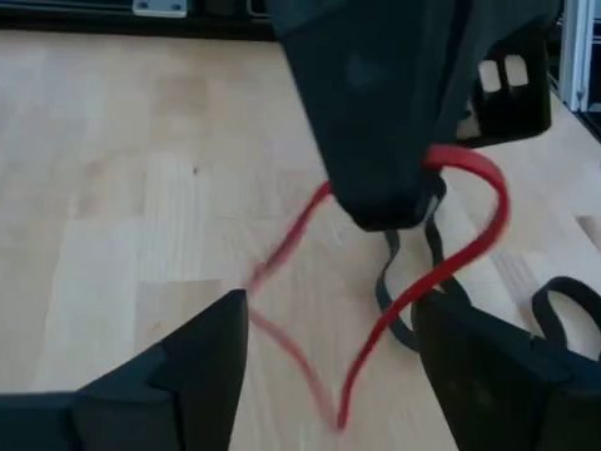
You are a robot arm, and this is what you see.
**Tell me how far into the scene point (567, 21) sits, measured from the camera. (Unit: inches) Reply in plain English.**
17 in or so.

**Let me know the depth of point (187, 302). (Unit: inches) Reply in plain English.**
9 in from the camera.

**Give me the range from the camera to point (571, 127). (Unit: inches) Reply in plain English.**
16 in.

**what's the real distance point (199, 193) to point (272, 429)
(Unit: inches) Reply in plain English.**
Looks like 6 in.

